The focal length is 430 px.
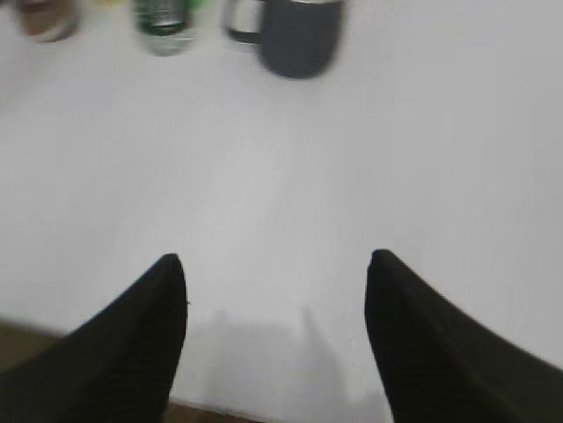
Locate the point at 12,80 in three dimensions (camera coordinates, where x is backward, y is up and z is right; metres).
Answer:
(-0.399, 0.105, -0.248)

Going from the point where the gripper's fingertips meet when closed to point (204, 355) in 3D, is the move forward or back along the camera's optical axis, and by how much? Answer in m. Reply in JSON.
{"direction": "forward", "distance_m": 0.141}

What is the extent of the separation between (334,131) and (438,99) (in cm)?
11.3

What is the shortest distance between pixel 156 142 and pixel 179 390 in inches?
7.80

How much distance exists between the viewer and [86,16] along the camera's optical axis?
1.519ft

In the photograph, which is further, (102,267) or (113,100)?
(113,100)

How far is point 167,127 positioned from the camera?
0.373m

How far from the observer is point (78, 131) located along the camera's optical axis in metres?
0.365

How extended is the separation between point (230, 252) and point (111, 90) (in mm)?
204

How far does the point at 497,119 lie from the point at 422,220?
146 mm

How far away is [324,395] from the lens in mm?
252

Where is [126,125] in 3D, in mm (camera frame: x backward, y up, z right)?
(-372, 60, -135)

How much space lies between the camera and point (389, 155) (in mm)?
366

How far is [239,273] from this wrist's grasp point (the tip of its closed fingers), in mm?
179

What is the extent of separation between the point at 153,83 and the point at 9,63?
14.1 centimetres

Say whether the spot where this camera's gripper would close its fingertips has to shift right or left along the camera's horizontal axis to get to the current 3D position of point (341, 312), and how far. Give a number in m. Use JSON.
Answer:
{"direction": "right", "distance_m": 0.039}

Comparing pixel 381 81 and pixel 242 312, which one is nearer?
pixel 242 312

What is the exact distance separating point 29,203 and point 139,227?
85mm

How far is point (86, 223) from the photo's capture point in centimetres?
31.2

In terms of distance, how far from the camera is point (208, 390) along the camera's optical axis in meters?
0.251

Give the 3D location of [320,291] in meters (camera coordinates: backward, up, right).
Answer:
(-0.290, -0.064, 0.025)

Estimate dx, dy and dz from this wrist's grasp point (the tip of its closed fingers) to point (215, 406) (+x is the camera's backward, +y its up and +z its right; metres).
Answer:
(-0.125, -0.094, -0.037)

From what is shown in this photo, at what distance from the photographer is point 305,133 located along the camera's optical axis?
377 millimetres

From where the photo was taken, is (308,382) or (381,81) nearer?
(308,382)

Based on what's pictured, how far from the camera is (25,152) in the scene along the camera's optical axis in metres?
0.349
